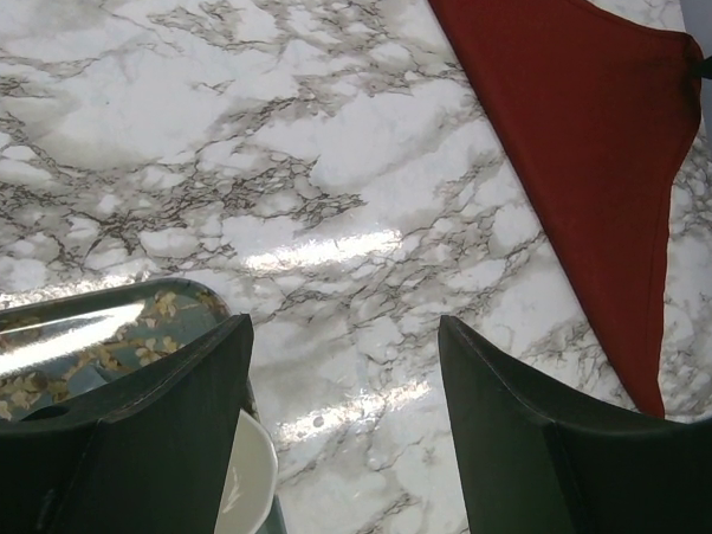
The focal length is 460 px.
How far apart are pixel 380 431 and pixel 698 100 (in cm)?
63.6

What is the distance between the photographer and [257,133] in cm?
37.8

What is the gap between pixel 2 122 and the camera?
1.012ft

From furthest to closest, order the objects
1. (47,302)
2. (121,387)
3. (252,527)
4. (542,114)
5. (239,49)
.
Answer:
(542,114), (239,49), (47,302), (252,527), (121,387)

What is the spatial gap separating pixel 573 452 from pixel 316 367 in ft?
1.10

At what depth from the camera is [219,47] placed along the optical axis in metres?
0.37

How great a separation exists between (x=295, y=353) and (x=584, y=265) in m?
0.34

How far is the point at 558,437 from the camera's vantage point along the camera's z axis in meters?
0.06

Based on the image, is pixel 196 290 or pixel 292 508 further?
pixel 292 508

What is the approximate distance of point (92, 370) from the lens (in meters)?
0.31

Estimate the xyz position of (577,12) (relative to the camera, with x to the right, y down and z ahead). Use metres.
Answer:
(0.268, -0.307, 0.548)

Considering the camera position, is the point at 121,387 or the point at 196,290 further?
the point at 196,290

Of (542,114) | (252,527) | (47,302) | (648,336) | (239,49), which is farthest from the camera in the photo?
(648,336)

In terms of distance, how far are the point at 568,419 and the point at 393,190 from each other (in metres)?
0.37

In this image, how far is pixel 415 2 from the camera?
1.489ft

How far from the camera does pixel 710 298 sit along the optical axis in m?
0.61

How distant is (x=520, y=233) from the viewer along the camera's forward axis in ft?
1.58

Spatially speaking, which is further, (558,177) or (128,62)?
(558,177)

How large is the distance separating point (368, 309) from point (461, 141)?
0.20 m

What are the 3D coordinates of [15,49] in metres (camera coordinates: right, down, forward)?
(-0.231, -0.148, 0.315)

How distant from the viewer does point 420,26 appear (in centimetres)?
45.4

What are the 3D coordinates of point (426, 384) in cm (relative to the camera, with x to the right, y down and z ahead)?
(6.4, 10.7, 42.2)

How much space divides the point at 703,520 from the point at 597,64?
63.9cm
